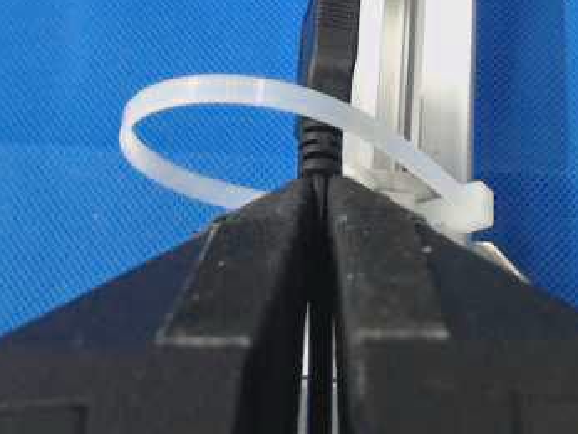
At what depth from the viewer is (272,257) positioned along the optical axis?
0.358 ft

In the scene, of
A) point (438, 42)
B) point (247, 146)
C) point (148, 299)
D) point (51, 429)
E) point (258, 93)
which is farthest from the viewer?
point (247, 146)

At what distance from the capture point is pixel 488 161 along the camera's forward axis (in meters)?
0.236

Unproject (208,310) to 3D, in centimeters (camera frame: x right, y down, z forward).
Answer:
(-0.7, 0.8, 9.1)

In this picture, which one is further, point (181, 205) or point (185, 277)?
point (181, 205)

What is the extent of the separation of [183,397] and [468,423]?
19mm

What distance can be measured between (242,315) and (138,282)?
1.4cm

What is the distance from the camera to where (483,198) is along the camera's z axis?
0.613 ft

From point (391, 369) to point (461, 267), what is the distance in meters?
0.027

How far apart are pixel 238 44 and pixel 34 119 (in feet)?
0.163

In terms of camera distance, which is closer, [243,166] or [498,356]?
[498,356]

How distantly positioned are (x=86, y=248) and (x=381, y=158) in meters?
0.070

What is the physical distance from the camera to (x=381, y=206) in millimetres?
130

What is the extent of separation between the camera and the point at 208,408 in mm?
73

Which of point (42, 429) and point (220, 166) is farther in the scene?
point (220, 166)

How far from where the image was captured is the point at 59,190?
0.241m

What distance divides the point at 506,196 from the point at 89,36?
0.104 m

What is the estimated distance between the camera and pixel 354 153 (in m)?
0.204

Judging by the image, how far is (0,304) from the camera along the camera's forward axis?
23.1 centimetres

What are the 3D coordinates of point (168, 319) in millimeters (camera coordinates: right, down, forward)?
(-10, 8, 88)

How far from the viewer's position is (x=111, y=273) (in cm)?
23.2

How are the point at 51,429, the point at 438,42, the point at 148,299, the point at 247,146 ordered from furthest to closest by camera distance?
the point at 247,146 > the point at 438,42 > the point at 148,299 > the point at 51,429

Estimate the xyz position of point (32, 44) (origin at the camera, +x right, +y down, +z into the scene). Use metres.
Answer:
(-0.060, -0.041, 0.257)
